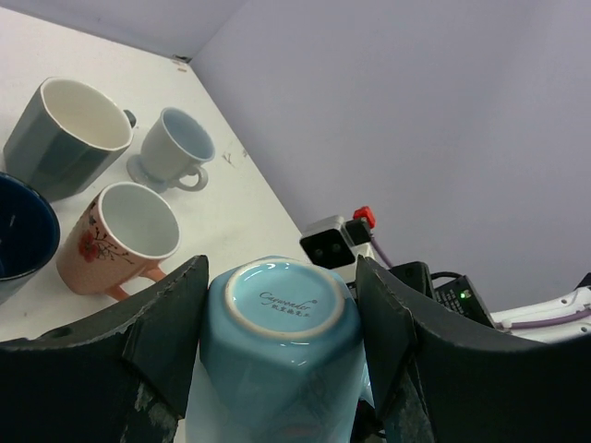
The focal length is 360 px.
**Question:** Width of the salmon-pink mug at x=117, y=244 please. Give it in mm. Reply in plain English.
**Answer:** The salmon-pink mug at x=117, y=244 measures 83 millimeters across.

